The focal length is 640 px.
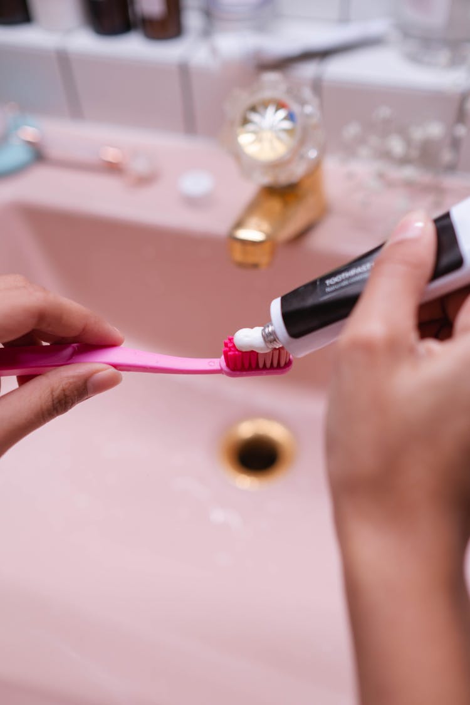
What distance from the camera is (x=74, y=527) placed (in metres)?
0.53

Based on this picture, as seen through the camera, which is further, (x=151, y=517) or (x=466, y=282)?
(x=151, y=517)

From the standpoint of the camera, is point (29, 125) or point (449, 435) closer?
point (449, 435)

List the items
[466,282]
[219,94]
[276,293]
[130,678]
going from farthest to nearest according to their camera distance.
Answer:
[219,94] → [276,293] → [130,678] → [466,282]

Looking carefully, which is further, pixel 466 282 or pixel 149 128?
pixel 149 128

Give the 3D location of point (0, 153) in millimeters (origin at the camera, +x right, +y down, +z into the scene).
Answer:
(-239, -203, 657)

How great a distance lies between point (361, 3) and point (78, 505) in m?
0.55

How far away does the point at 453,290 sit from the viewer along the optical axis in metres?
0.30

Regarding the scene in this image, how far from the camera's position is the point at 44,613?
1.39ft

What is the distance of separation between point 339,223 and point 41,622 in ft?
1.28

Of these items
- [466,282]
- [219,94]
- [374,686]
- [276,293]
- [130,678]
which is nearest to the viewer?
[374,686]

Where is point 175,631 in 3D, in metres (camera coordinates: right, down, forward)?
(-0.04, 0.20, 0.45)

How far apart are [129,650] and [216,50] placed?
1.69 feet

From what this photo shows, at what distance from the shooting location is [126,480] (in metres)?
0.58

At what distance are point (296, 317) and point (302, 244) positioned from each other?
25 centimetres

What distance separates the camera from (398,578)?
23 centimetres

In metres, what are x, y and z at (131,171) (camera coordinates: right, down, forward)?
(-0.10, -0.18, 0.63)

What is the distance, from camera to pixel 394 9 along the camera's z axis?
0.62 metres

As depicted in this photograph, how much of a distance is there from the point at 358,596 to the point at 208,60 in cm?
54

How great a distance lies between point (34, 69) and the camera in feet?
2.25

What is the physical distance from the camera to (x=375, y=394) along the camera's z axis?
242mm

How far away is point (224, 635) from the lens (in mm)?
455
